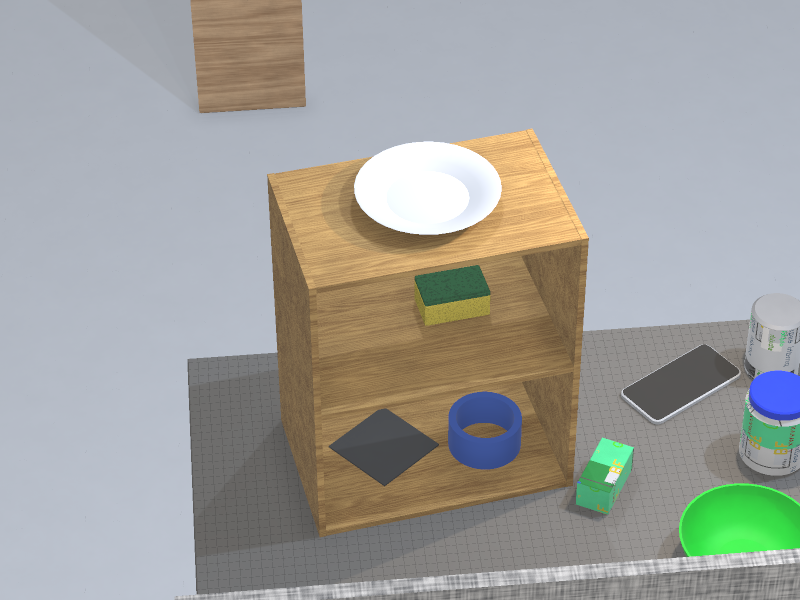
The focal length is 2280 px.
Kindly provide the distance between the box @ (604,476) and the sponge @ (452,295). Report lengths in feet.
1.0 feet

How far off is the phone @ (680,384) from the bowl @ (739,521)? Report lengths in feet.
0.8 feet

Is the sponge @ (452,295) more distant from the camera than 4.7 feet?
yes

